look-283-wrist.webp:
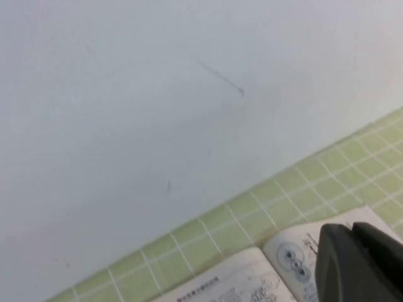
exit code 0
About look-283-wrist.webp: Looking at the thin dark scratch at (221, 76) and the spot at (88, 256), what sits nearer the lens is the thin dark scratch at (221, 76).
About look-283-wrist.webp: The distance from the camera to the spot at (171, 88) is 15.5 inches.
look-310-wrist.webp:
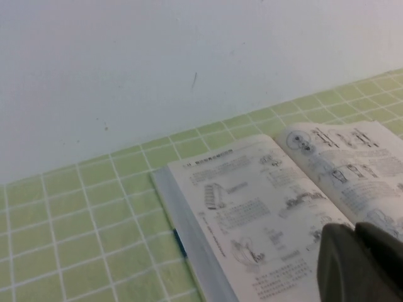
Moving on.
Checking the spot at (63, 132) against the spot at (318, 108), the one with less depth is the spot at (63, 132).
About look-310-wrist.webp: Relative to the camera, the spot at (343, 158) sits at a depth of 22.7 inches.
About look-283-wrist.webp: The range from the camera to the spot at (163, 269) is 21.3 inches.
